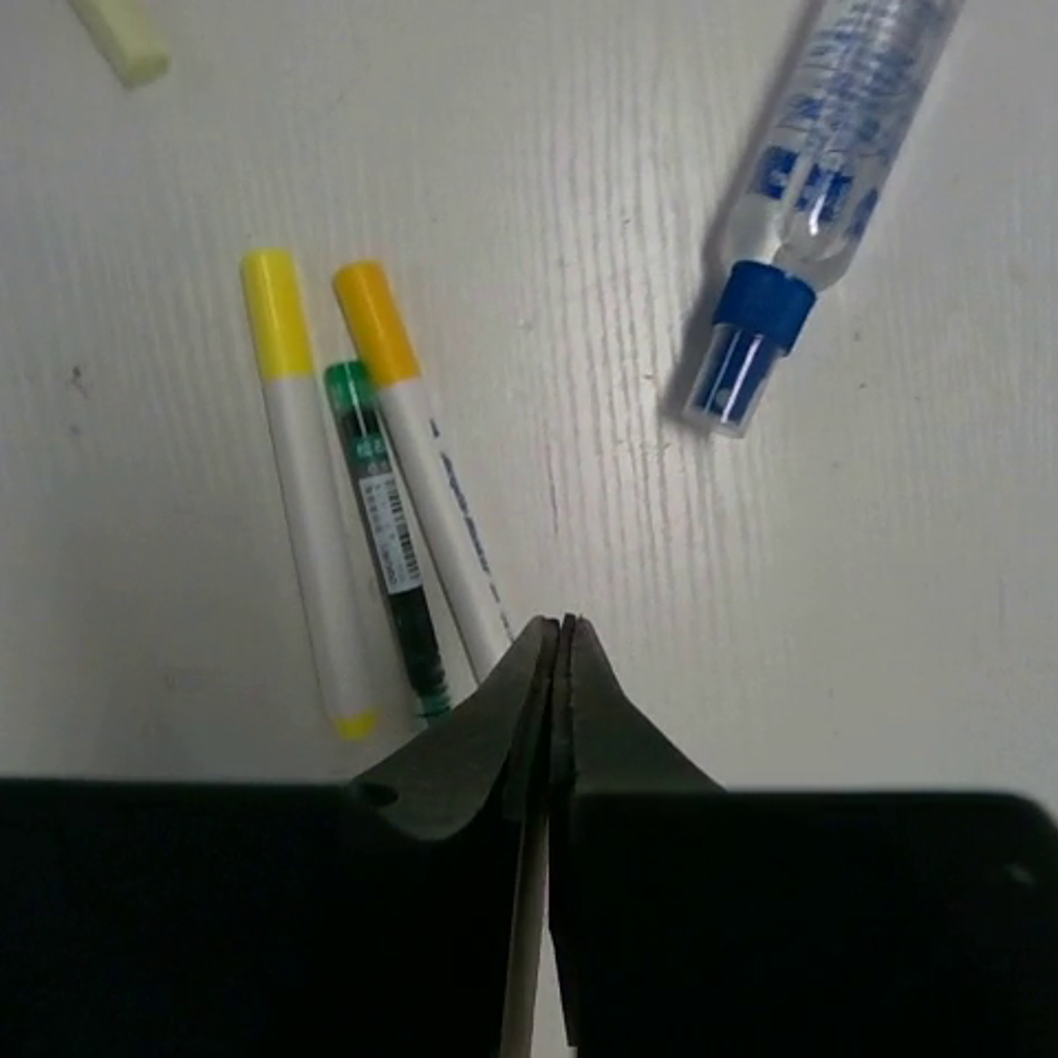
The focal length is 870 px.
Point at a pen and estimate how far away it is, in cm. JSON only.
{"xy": [270, 274], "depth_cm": 20.7}
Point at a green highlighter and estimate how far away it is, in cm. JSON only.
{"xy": [347, 380], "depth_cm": 21.2}
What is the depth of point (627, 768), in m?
0.084
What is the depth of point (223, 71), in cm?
20.4
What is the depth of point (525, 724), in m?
0.097
